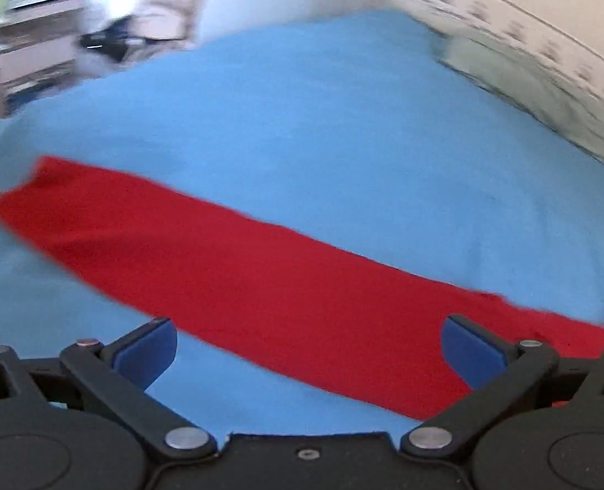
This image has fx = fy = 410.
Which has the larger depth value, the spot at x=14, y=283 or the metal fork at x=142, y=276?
Metal fork not visible.
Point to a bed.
x=314, y=108
